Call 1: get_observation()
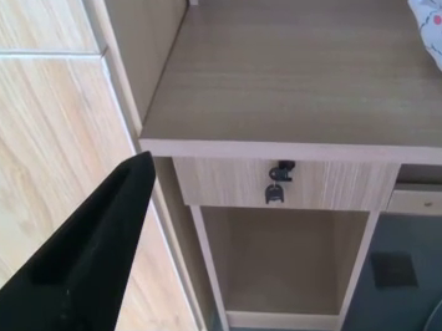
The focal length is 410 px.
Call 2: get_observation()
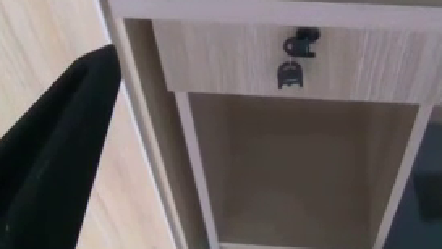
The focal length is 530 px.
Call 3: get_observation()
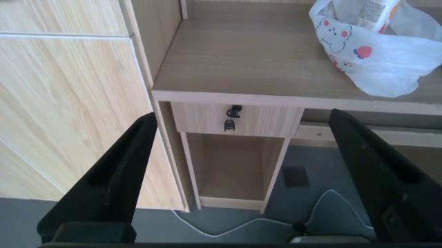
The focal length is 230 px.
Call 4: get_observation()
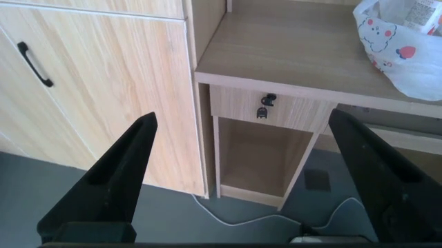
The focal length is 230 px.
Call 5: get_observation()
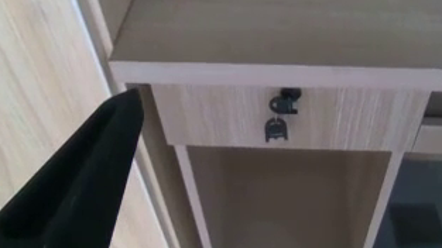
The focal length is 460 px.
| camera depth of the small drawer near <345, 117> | 49.8 cm |
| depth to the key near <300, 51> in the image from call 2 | 48.2 cm |
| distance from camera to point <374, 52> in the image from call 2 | 49.2 cm |
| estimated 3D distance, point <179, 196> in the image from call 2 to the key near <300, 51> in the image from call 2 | 39.2 cm |
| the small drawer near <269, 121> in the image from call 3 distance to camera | 52.0 cm |
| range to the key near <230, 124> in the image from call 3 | 50.8 cm |
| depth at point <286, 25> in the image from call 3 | 63.6 cm |
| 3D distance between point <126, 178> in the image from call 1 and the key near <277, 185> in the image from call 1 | 41.9 cm |
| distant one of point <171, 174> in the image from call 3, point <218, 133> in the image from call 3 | point <171, 174> in the image from call 3 |
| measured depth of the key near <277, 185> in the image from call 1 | 52.3 cm |
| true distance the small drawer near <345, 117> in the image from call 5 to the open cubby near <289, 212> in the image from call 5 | 51.7 cm |
